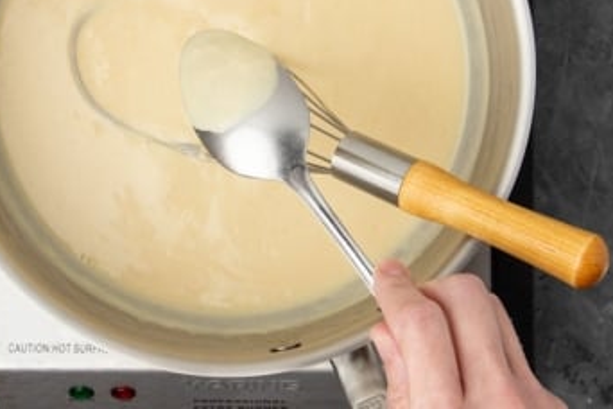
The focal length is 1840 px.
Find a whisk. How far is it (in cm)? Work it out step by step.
Position in the image: (353, 156)
Opposite edges: (181, 78), (597, 278)
Size in pixels = √((597 − 181)² + (278 − 78)²) = 462 px
Actual size ≈ 21.4 cm
Depth = focal length × actual size ÷ size in pixels = 1840 × 21.4 ÷ 462 = 85.2 cm
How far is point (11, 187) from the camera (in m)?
0.925
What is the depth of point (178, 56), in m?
0.912
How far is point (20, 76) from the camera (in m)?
0.925
